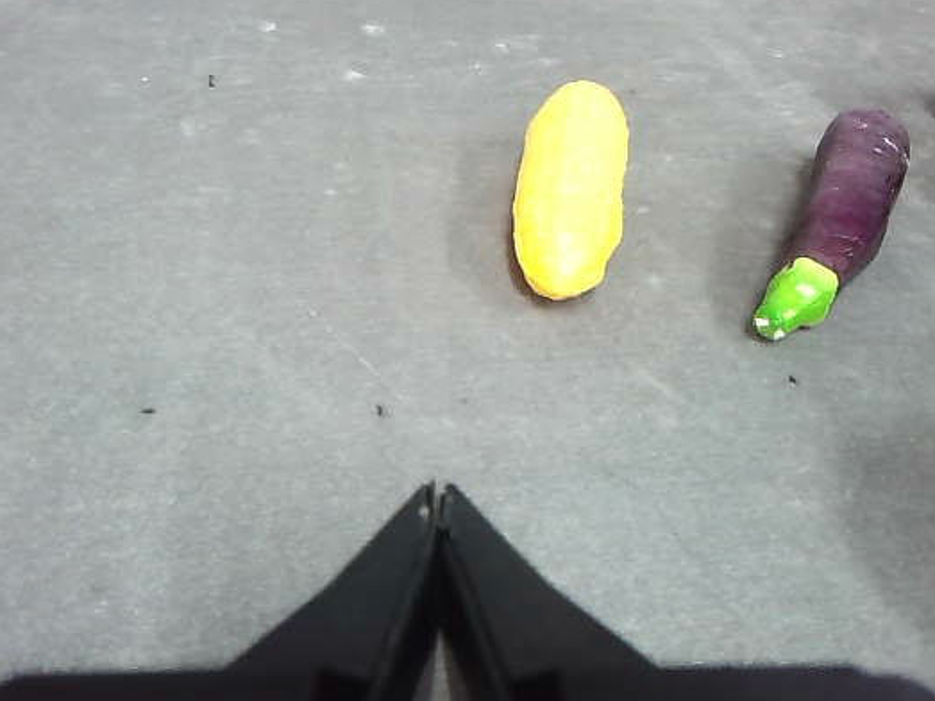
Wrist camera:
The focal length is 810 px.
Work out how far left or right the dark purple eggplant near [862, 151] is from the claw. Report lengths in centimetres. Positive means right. 17.8
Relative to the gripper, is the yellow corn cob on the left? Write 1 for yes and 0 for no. 0
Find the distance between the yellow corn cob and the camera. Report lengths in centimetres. 32.2
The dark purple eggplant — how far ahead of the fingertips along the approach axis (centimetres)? 23.5
